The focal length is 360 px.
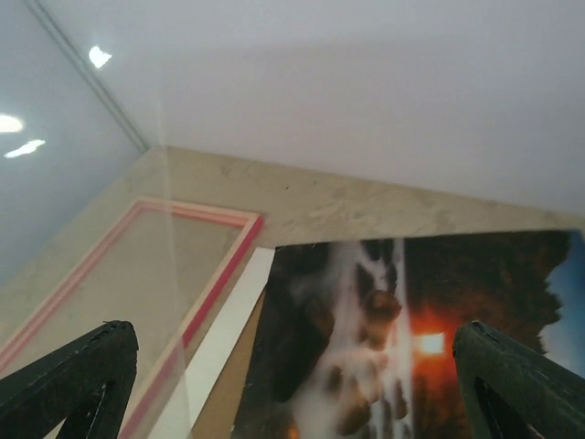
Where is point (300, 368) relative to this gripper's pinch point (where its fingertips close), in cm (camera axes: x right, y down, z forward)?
(0.8, 14.2, 32.1)

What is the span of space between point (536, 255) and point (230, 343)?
0.389 metres

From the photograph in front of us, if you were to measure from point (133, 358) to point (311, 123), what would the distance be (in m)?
0.521

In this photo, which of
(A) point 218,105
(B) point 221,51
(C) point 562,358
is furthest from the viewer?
(A) point 218,105

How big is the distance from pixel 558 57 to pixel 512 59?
0.038 m

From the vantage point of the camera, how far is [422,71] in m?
0.410

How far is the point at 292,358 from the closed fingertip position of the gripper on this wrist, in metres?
0.359

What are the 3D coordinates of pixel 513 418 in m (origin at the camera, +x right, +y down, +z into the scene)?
(0.049, 0.045, 0.079)

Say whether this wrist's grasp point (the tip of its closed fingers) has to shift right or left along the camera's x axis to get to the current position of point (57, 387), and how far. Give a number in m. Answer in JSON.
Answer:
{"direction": "left", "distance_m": 0.044}

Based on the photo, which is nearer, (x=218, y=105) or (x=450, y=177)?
(x=450, y=177)

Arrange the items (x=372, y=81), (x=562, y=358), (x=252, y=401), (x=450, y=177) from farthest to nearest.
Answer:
1. (x=450, y=177)
2. (x=372, y=81)
3. (x=252, y=401)
4. (x=562, y=358)

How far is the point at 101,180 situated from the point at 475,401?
99.8 cm

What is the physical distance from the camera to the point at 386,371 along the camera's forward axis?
0.383m

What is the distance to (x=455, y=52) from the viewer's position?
37.4cm

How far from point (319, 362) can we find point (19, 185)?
0.767 m

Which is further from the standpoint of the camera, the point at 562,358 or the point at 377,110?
the point at 377,110

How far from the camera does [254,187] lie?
0.682m

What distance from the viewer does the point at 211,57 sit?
0.583m

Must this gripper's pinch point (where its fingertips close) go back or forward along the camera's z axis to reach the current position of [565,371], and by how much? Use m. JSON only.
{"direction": "back", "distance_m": 0.030}

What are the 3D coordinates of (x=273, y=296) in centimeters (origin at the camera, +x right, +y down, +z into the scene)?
(-2.6, 11.0, 49.7)

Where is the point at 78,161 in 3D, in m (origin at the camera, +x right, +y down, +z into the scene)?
(-0.521, -0.137, 0.862)

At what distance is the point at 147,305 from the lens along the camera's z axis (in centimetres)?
57.0

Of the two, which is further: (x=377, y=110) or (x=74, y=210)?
(x=74, y=210)

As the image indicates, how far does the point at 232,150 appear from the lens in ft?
2.523

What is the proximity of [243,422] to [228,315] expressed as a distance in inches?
5.66

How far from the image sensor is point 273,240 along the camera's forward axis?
57.4 centimetres

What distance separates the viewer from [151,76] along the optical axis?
2.367 ft
